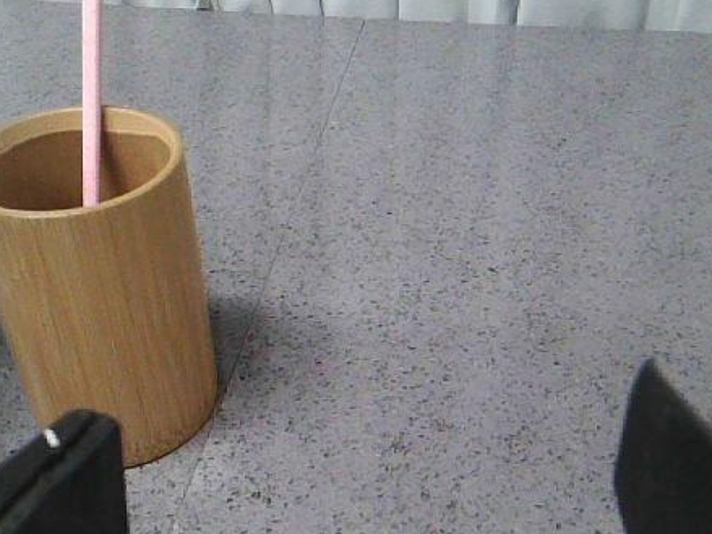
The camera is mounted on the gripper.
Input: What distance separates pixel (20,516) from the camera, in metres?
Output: Its depth is about 0.086 metres.
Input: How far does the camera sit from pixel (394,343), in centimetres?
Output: Roughly 40.0 centimetres from the viewpoint.
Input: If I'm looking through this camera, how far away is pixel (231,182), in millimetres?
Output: Pixel (231,182) sits about 519 millimetres away.
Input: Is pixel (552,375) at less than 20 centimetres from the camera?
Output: no
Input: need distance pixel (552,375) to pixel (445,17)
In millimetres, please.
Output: 448 millimetres
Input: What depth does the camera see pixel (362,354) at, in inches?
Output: The camera is 15.5 inches from pixel (362,354).
